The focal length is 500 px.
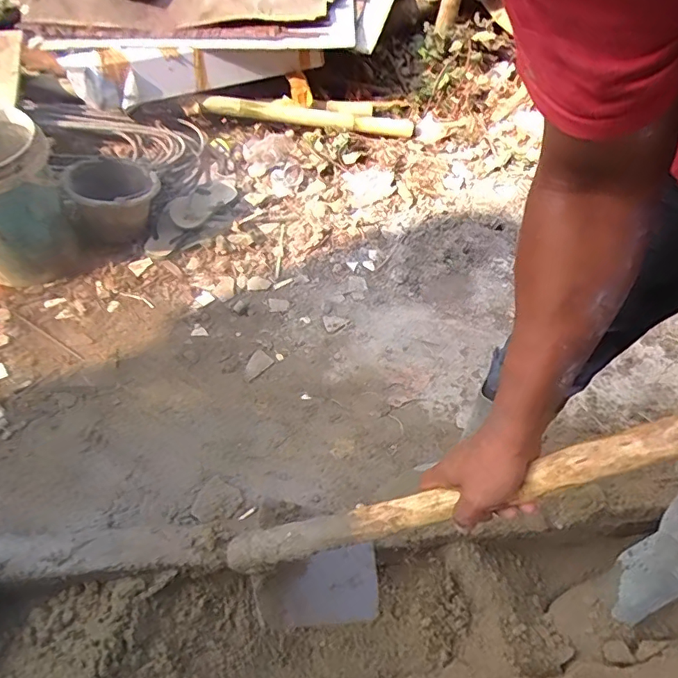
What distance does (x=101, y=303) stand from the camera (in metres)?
1.32

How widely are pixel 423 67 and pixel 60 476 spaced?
1.95 m

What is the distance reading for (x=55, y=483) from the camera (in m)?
1.03

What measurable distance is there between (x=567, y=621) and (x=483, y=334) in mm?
702

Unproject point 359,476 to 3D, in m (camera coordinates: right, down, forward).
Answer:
(0.044, 0.291, 1.058)

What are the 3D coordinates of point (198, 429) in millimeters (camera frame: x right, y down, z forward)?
(-318, 205, 1127)

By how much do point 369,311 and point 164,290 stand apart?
56.3cm

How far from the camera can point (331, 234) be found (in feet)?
5.05

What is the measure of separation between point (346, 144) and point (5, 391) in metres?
1.34

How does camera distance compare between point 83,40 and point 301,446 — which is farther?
point 83,40

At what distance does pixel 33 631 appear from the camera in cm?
82.7

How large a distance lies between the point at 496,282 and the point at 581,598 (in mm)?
853

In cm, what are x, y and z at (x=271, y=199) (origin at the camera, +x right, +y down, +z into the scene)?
(-22.3, -46.0, 164.5)

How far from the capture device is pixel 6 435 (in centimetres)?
109.0

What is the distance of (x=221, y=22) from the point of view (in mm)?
1797

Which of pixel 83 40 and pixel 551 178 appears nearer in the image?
pixel 551 178

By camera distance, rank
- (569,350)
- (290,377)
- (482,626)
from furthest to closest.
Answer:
(290,377)
(482,626)
(569,350)

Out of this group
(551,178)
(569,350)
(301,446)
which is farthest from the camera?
(301,446)

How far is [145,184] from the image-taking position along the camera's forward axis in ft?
4.89

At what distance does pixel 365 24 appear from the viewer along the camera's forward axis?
1.89 metres

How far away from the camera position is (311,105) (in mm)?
1936

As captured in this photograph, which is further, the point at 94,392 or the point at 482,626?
the point at 94,392

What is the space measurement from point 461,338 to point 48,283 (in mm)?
1126
